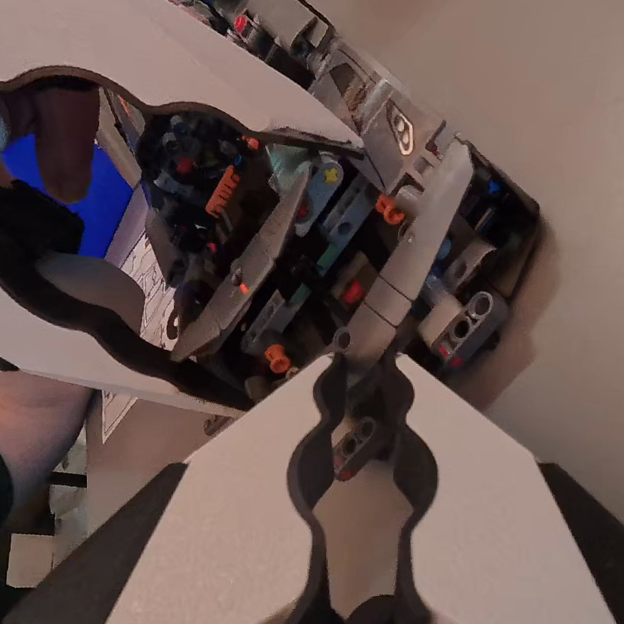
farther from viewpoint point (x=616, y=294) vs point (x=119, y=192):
point (x=119, y=192)
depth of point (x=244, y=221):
211 mm
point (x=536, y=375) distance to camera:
140 mm
